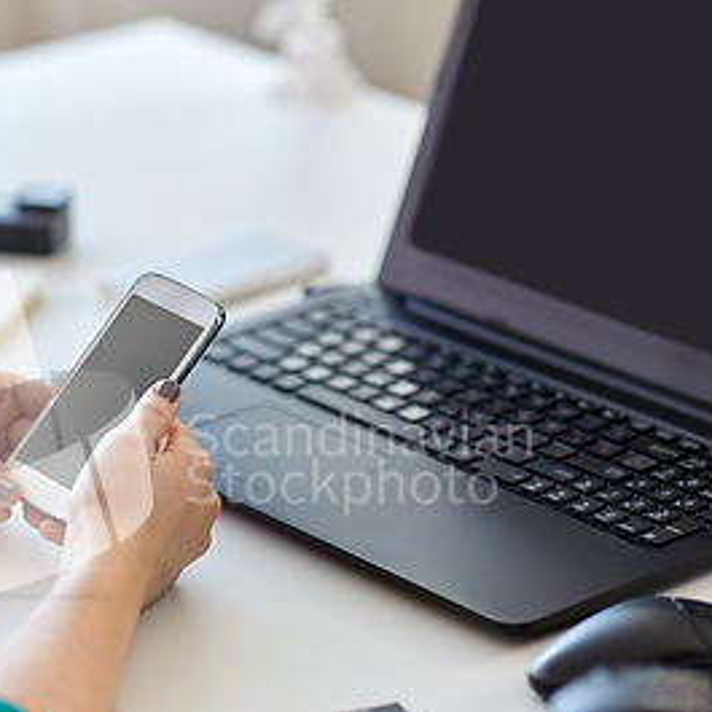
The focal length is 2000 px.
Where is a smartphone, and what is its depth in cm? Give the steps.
Location: (114, 382)
Edge pixels: (25, 498), (192, 288)
Apparent size = sqrt((192 - 25)**2 + (498 - 288)**2) = 268 px
True size ~ 12.0 cm
Distance = focal length * true size / apparent size = 2000 * 12.0 / 268 = 89.6 cm
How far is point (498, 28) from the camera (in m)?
1.033
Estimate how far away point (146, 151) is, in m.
1.398
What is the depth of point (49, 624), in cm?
77.7
